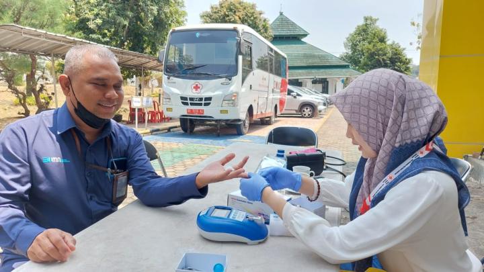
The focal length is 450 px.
The black bag is how far from the camera? Tell me briefly.
The black bag sits 6.1ft from the camera.
Going by depth from the camera, is the gray hijab at (x=389, y=119) the nearer one relative to the blue latex glove at (x=281, y=178)?
Yes.
I'd like to know the distance between the gray hijab at (x=389, y=119) and the black bag at (x=307, y=160). Use a full sentence.
The direct distance between the gray hijab at (x=389, y=119) and the black bag at (x=307, y=160) works out to 2.1ft.
